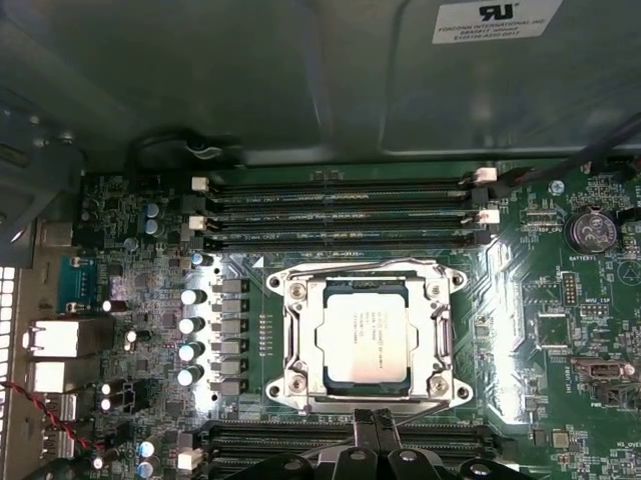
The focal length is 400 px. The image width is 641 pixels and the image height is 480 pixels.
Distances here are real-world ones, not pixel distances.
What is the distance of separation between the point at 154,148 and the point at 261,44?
0.333 ft

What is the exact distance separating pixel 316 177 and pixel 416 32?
111 mm

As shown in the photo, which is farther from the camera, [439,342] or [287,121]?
[439,342]

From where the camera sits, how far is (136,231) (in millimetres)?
222

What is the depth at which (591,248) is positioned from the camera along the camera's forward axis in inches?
7.61

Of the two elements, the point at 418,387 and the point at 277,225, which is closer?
the point at 418,387

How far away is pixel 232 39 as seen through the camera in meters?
0.11

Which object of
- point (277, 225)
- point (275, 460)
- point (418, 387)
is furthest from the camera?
point (277, 225)

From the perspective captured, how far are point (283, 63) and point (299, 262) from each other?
10.7 cm

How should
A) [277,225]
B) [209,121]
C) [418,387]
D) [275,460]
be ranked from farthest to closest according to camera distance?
[277,225], [418,387], [209,121], [275,460]

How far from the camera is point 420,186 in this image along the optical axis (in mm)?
207

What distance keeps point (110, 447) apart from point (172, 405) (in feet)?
0.11

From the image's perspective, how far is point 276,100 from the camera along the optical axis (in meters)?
0.15

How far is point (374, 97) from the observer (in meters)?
0.15

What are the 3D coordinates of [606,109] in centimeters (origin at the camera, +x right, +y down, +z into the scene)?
(11.4, -5.4, 15.7)

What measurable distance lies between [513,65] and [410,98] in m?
0.04

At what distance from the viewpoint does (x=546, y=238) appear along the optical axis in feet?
0.66

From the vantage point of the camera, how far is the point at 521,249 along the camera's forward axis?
20.1 cm

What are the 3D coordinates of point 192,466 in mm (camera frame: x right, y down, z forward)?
(-61, 106, 188)

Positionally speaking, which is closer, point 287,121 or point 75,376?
point 287,121

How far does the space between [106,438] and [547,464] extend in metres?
0.21

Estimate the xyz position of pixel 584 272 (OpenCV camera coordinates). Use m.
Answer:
(0.132, 0.014, 0.197)

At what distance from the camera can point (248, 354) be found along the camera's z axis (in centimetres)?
20.7
